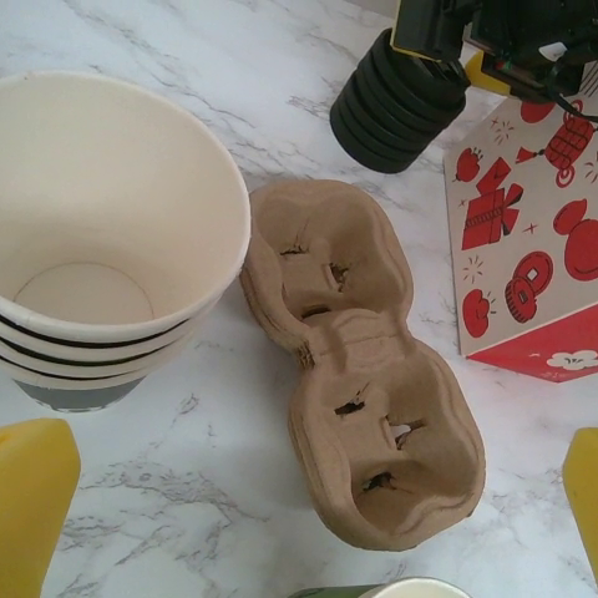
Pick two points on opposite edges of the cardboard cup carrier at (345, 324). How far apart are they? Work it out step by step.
Physical size ≈ 21.1 cm
Opposite edges: (296, 182), (421, 540)
Apparent size = √((421 − 296)² + (540 − 182)²) = 379 px
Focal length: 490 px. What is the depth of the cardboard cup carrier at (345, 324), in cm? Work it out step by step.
Distance from the camera = focal length × physical size / apparent size = 490 × 21.1 / 379 = 27.3 cm
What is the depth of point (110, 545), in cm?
23.7
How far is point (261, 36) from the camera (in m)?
0.44
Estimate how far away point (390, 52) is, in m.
0.37
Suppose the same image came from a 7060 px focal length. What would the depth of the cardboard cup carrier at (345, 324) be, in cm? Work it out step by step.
Distance from the camera = focal length × physical size / apparent size = 7060 × 21.1 / 379 = 393.1 cm
